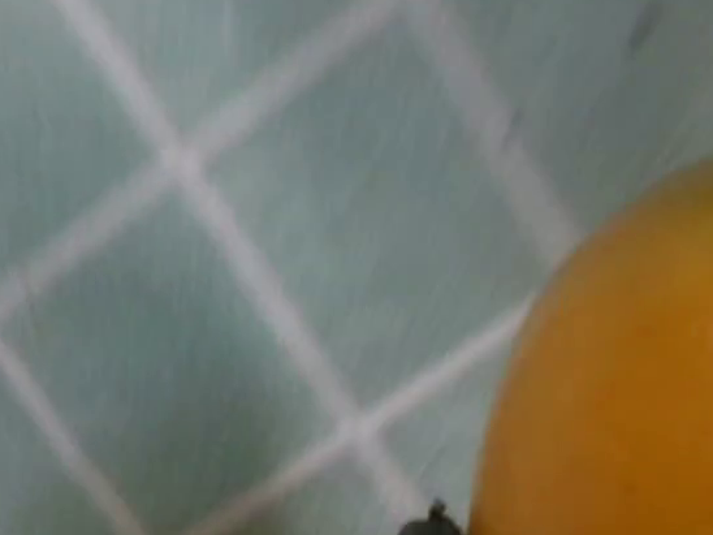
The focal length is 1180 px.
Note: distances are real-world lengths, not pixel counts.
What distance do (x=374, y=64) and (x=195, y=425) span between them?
67 mm

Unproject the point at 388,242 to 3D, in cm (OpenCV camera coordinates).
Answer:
(0.5, -0.4, 19.2)

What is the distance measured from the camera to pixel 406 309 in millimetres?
194

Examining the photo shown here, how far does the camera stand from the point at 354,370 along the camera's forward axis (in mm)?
196

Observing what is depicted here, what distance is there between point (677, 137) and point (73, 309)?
0.100m

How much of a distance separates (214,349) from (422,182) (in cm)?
4.4

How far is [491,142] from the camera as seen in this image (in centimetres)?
18.8

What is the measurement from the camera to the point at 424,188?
190 mm

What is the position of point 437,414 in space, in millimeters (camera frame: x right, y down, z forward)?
(14, 25, 198)

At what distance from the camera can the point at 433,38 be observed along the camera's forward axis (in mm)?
184

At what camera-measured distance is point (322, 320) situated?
194 millimetres

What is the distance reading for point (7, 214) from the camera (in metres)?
0.190

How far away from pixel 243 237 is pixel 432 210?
3.1 centimetres

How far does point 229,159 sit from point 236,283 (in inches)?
0.80

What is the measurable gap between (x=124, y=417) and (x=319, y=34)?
0.071 meters

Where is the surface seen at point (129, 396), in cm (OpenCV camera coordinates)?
(-3.8, 2.2, 19.6)

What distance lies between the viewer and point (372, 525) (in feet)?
0.662

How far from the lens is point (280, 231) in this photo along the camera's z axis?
0.191 metres
